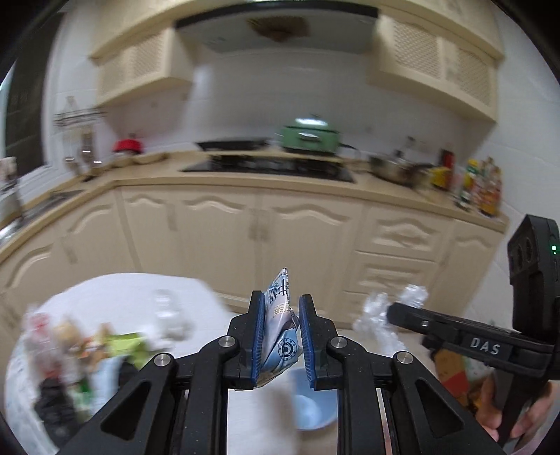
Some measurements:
what depth is the point at (444,189) at
(a) 154.9 cm
(b) 92.6 cm
=> b
Find which of the point at (264,248) and the point at (372,214) lies farther from the camera.
(a) the point at (264,248)
(b) the point at (372,214)
=> a
What distance is the point at (133,260) from the camera at?
(a) 28.0 cm
(b) 205.6 cm
(c) 54.4 cm
(d) 105.7 cm
=> d
Which sits in front relative to the camera, the point at (322,144) or the point at (448,189)?
(a) the point at (448,189)
(b) the point at (322,144)
=> b
